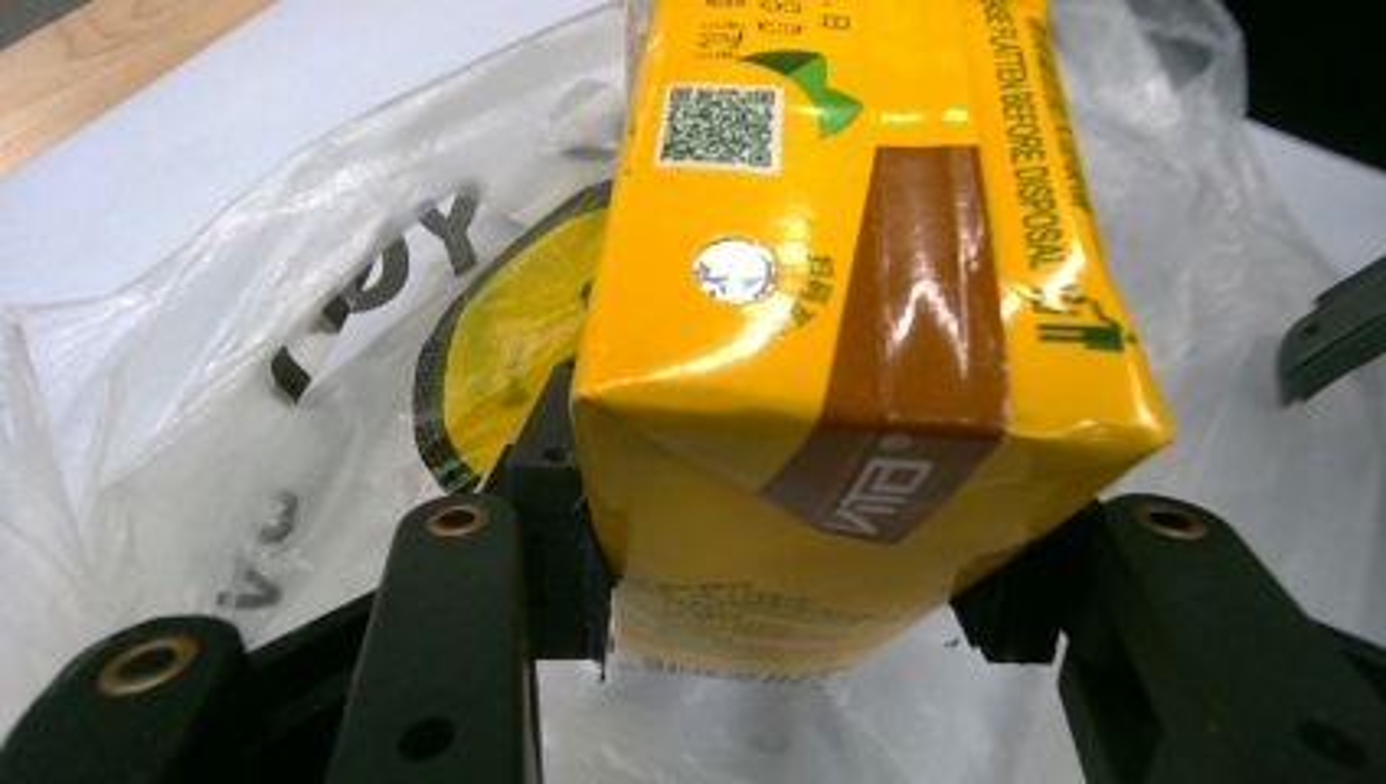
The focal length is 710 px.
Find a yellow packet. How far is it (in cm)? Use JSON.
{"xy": [867, 400], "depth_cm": 5.2}
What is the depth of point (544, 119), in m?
0.169
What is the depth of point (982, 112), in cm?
6.5
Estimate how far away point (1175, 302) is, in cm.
23.2
